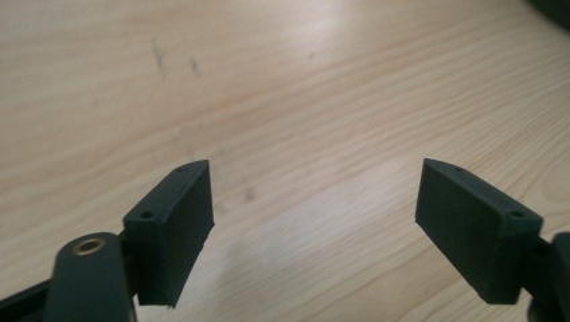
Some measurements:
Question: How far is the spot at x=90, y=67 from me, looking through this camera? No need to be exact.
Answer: 0.20m.

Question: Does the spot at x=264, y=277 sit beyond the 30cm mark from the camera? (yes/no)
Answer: No.

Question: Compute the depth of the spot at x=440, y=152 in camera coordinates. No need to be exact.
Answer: 0.18m.

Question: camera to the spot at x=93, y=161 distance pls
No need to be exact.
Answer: 0.16m.

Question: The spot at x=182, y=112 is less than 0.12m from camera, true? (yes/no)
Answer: No.

